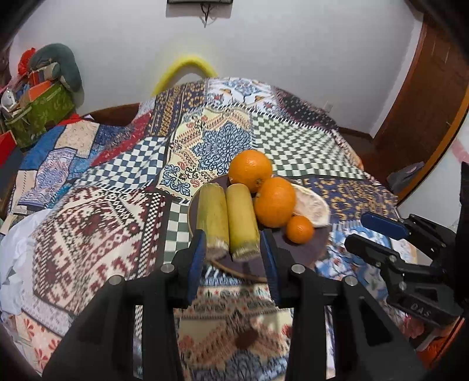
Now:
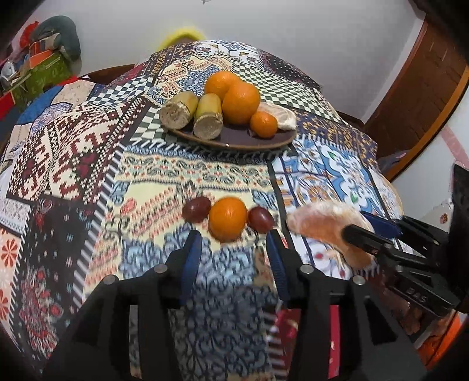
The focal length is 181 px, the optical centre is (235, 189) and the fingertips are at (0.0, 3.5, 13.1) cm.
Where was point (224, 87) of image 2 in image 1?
[252, 177]
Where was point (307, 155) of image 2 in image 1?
[337, 253]
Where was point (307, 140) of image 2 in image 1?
[338, 231]
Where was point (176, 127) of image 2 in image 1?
[214, 258]
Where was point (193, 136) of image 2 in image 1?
[233, 264]
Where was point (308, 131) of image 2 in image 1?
[338, 217]
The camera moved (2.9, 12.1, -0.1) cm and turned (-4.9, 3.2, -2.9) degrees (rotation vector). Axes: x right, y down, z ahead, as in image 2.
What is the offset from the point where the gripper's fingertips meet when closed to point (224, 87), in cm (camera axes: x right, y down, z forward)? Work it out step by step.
Match in image 1: (252, 177)
Lens distortion: too large to triangulate
Depth ≈ 24.8 cm
Right of the camera ≈ -1.7 cm
Down from the camera ≈ -15.7 cm
From the fingertips = (right, down, depth) − fingertips = (-1.7, -15.7, 24.8) − (0.0, 3.5, 13.1) = (-1.7, -19.2, 11.7) cm
Between the fingers? no
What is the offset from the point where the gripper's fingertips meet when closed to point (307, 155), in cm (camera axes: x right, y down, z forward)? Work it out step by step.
Match in image 1: (337, 253)
Lens distortion: too large to triangulate
Depth ≈ 22.1 cm
Right of the camera ≈ 9.5 cm
Down from the camera ≈ -4.4 cm
From the fingertips = (right, down, depth) − fingertips = (9.5, -4.4, 22.1) − (0.0, 3.5, 13.1) = (9.5, -7.9, 9.0) cm
Between the fingers? no
